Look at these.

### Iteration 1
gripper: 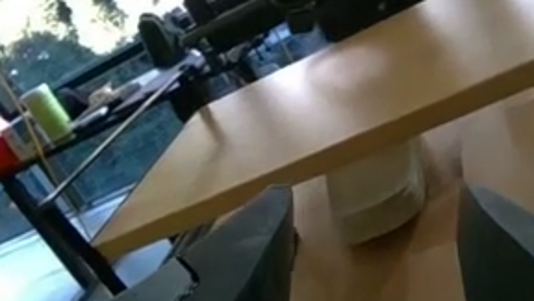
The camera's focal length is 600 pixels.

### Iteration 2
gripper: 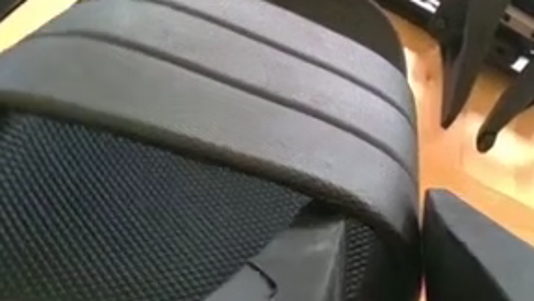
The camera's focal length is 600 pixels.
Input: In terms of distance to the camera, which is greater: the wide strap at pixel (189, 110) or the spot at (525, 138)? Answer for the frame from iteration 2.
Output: the spot at (525, 138)
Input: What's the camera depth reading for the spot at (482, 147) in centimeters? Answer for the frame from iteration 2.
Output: about 29.6 cm
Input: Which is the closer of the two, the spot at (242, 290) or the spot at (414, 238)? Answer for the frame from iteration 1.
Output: the spot at (242, 290)
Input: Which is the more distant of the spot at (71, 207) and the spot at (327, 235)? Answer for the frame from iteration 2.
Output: the spot at (71, 207)
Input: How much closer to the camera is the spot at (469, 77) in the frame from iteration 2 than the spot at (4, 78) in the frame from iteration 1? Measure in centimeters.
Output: 321.6 cm
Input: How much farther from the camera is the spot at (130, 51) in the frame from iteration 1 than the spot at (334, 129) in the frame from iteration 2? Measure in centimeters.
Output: 318.2 cm
